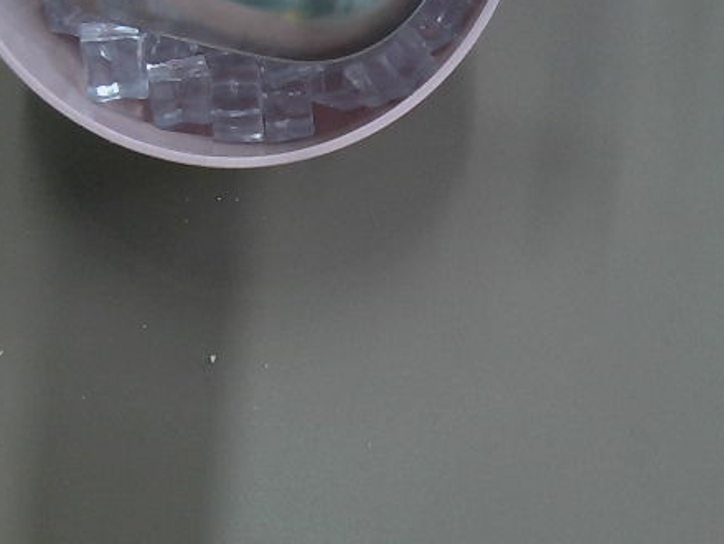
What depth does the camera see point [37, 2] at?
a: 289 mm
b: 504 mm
a
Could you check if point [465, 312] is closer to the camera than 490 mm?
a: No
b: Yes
b
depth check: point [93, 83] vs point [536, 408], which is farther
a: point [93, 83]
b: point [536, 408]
b
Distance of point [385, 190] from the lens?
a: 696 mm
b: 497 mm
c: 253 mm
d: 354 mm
d
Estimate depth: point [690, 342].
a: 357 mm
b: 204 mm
a
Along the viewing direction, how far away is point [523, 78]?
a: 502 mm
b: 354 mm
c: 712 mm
b
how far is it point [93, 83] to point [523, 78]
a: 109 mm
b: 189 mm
b
